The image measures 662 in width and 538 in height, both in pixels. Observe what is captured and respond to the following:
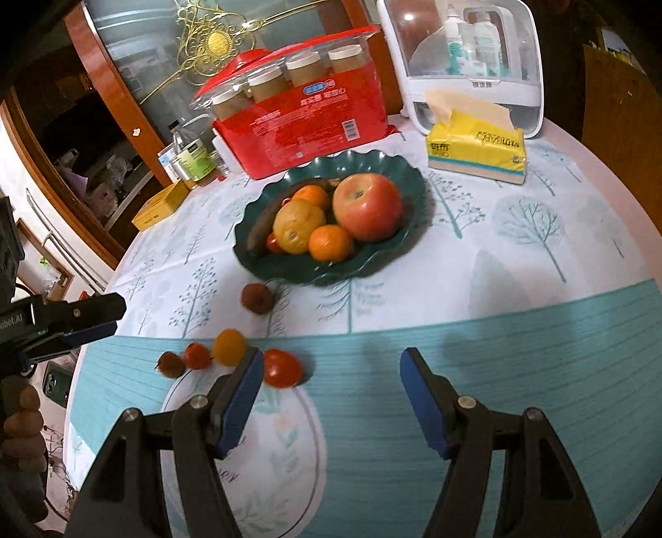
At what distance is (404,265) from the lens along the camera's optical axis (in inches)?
9.09

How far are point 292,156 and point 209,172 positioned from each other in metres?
0.282

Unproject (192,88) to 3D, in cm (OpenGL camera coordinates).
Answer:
(-36.6, 51.5, -43.6)

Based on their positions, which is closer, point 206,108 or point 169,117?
point 206,108

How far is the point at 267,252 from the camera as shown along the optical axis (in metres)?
0.285

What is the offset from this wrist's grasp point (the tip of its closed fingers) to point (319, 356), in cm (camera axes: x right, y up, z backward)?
(-1.1, -2.3, -7.6)

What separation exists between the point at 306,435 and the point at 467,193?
0.305 metres

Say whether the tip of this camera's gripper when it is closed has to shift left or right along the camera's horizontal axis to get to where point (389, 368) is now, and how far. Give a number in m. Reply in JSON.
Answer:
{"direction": "right", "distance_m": 0.043}

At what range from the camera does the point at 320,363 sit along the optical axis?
0.663ft

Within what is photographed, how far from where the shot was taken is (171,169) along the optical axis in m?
0.574

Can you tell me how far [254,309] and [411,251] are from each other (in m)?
0.164

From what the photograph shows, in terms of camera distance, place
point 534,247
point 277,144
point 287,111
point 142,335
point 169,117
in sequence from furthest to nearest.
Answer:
point 169,117
point 277,144
point 287,111
point 142,335
point 534,247

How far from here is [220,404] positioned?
0.240ft

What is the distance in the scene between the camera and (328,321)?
0.731 feet

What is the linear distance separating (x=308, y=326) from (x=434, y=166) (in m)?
0.270

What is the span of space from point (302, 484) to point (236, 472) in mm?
63

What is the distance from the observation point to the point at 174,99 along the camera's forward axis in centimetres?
45.1

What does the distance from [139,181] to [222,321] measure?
66.93 inches

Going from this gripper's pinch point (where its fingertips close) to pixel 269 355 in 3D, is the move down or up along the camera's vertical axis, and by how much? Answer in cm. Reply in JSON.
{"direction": "down", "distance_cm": 2.0}

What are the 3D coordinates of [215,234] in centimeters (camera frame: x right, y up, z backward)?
(-19.3, 8.4, -38.4)

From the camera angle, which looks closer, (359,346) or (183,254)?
(359,346)

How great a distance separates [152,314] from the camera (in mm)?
324

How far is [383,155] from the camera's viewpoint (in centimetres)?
31.5

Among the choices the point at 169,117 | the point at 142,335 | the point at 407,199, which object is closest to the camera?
the point at 407,199

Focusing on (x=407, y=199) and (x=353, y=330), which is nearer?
(x=353, y=330)

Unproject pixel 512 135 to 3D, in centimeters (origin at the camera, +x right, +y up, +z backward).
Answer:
(23.0, 19.1, -21.9)

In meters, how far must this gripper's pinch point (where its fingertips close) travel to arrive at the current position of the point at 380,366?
0.071
